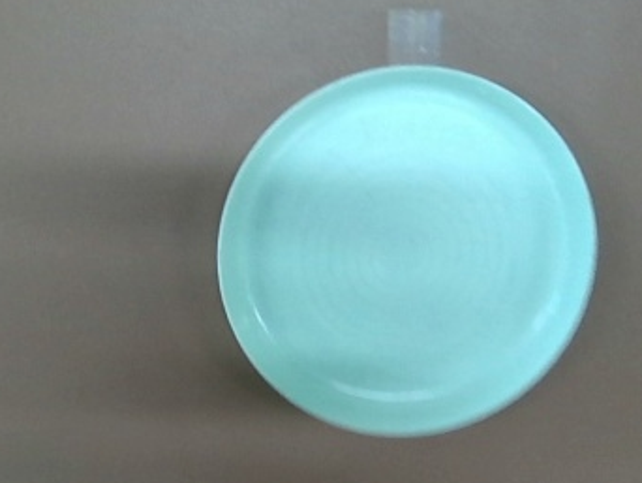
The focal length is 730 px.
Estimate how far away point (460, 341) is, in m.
0.385
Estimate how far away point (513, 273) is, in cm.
37.1
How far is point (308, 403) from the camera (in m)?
0.390
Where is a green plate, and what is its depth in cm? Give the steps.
Pixel: (406, 245)
Opposite edges: (218, 250), (596, 250)
Size in the image = 596 - 218 = 378 px
Physical size ~ 18.5 cm
Distance from the camera = focal length * physical size / size in the image = 730 * 18.5 / 378 = 35.7 cm
